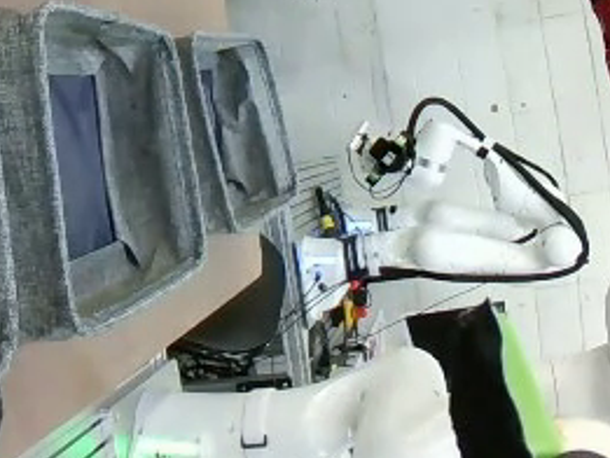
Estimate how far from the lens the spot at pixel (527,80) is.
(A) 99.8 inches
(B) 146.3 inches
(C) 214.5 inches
(B)

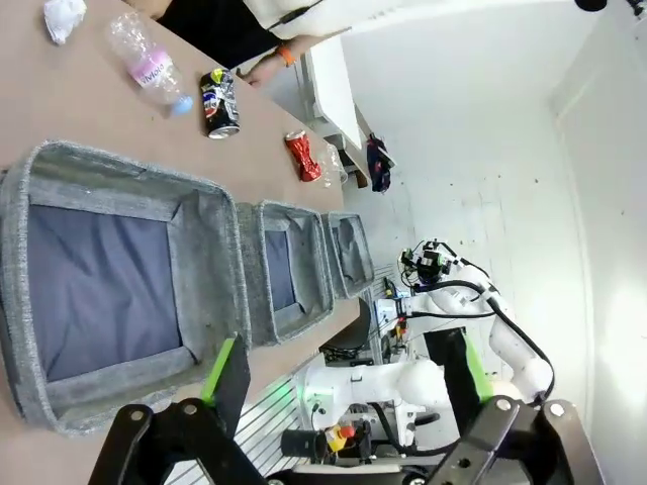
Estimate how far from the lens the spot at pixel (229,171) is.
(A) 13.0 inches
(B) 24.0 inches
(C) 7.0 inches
(B)

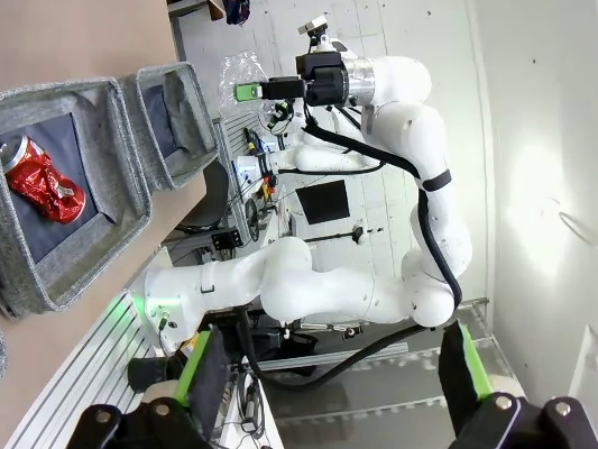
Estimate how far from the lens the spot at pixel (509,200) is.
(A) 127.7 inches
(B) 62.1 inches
(A)

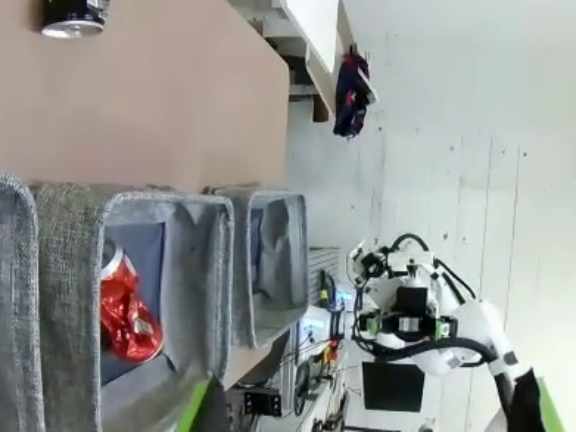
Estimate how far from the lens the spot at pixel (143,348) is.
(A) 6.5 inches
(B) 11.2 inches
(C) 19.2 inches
(C)

